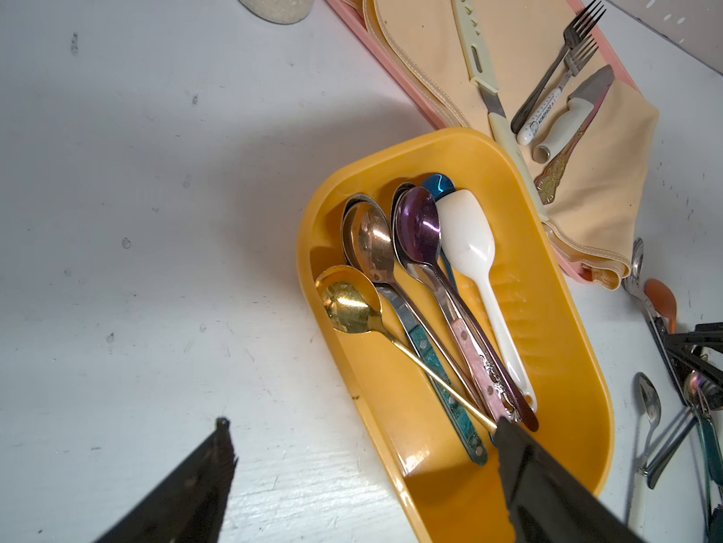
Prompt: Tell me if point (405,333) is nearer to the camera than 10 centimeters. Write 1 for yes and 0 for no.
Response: 0

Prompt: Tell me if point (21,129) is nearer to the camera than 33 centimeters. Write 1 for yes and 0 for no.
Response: 1

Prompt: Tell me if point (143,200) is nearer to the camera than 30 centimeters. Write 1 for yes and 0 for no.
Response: 1

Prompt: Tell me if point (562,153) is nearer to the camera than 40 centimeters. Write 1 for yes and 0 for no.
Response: 1

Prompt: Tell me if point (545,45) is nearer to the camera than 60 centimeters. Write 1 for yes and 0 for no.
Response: 1

